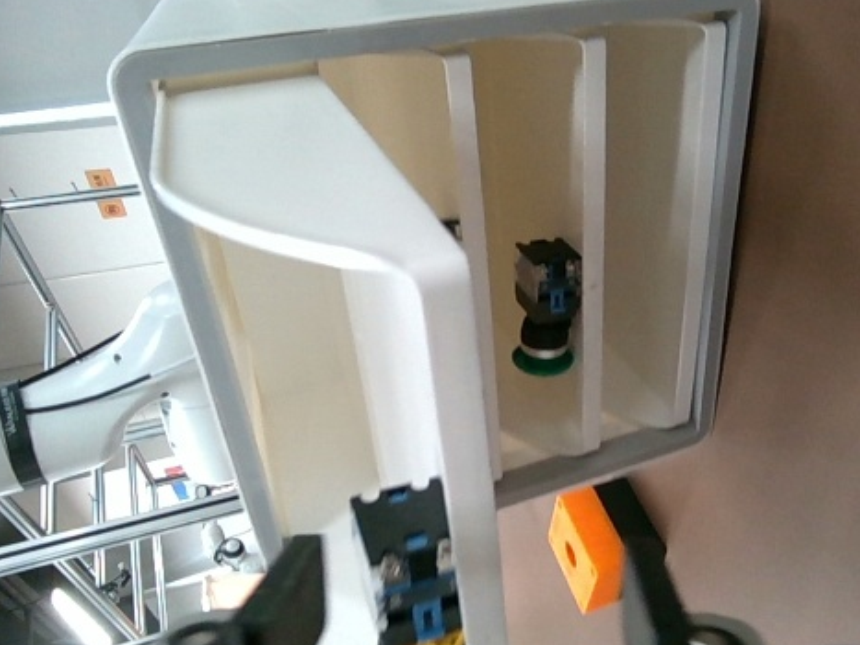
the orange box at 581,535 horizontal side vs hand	right
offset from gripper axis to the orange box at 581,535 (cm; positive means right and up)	(6, -15)
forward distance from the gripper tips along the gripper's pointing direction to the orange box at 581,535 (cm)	40
